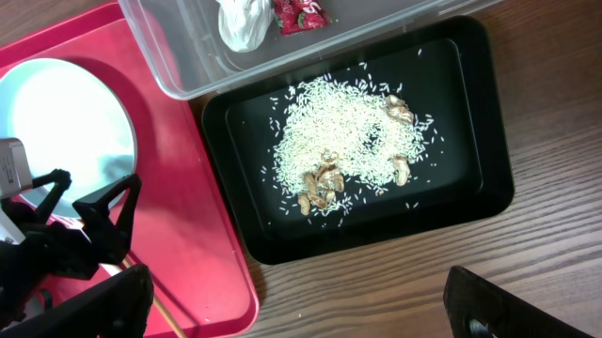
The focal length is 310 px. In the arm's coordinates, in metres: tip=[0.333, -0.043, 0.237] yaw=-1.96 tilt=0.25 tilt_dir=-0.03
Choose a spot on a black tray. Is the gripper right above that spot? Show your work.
Black tray: at (446, 75)
Going straight down, the gripper lands at: (318, 157)
Gap right in the picture ≈ 0.125 m
Gap up in the picture ≈ 0.086 m
Picture right, in the arm's axes = (cos(yaw), sin(yaw)) = (cos(-1.96), sin(-1.96)) = (-0.379, -0.925)
Picture up, in the arm's axes = (-sin(yaw), cos(yaw)) = (0.925, -0.379)
Move = gap right · picture right + gap up · picture up = 0.125 · (-0.379, -0.925) + 0.086 · (0.925, -0.379) = (0.032, -0.148) m
Target = tip + move = (0.333, -0.043) + (0.032, -0.148) = (0.365, -0.191) m
Length of the move = √(0.032² + (-0.148)²) = 0.151 m
Lined up (within 0.02 m)? 0.151 ≥ 0.02, so no
